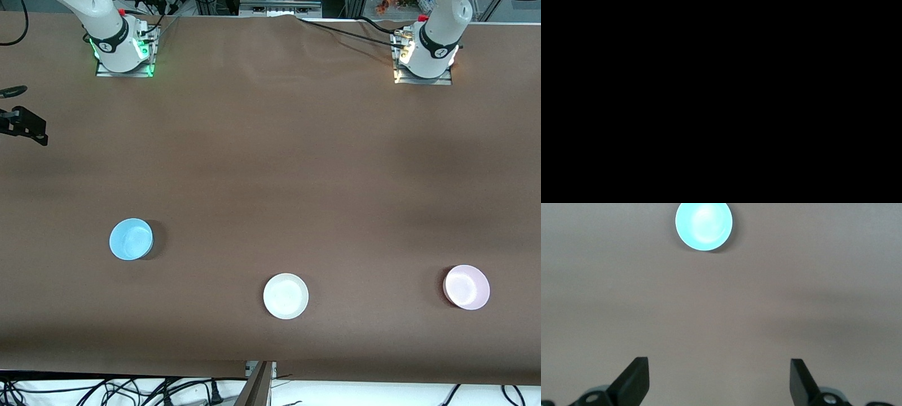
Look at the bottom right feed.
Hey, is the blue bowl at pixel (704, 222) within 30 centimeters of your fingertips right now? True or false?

False

